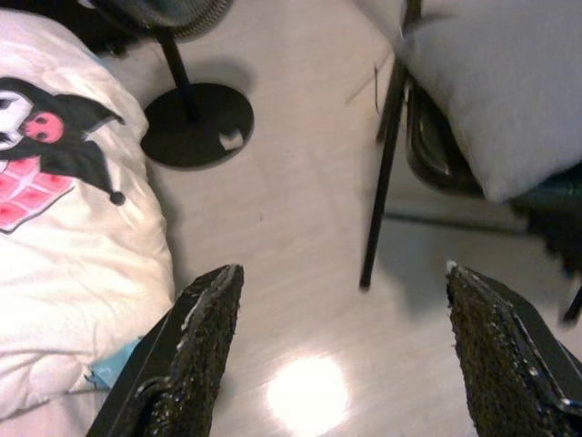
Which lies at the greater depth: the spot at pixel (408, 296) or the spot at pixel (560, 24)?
spot at pixel (408, 296)

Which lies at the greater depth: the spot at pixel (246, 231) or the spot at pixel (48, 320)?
spot at pixel (246, 231)

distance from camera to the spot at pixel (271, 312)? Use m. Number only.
0.863

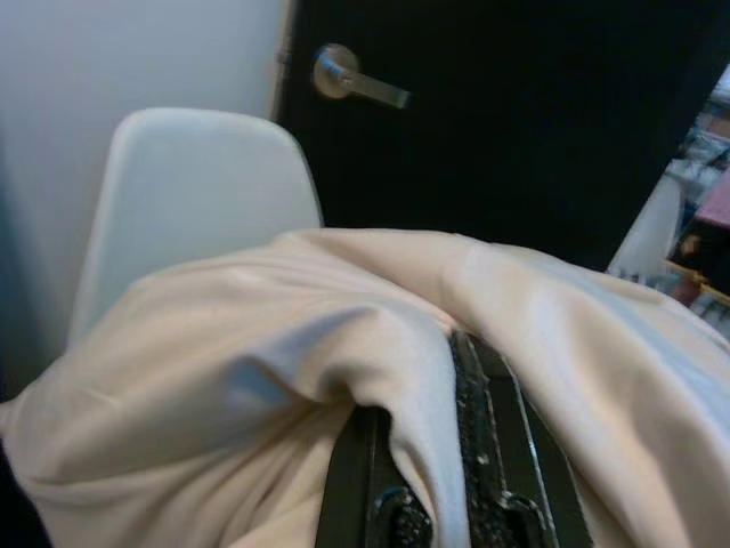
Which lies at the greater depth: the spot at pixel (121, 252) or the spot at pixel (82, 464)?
spot at pixel (121, 252)

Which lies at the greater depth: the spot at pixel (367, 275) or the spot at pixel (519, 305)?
spot at pixel (367, 275)

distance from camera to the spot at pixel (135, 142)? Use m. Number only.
0.516

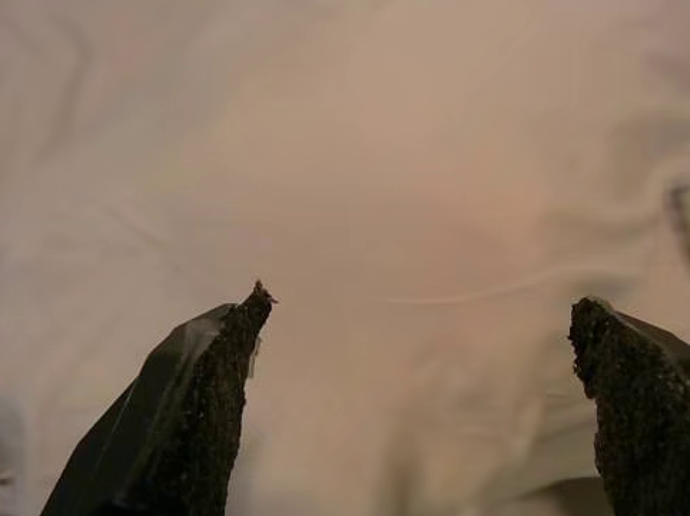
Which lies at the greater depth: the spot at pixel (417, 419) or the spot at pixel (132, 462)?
spot at pixel (417, 419)

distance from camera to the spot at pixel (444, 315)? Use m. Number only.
0.250

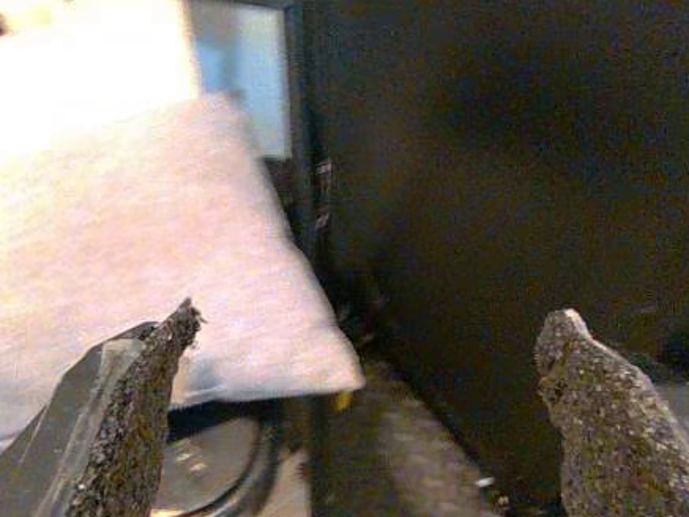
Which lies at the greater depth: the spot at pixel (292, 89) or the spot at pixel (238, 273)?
spot at pixel (292, 89)

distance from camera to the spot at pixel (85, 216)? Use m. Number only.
0.399

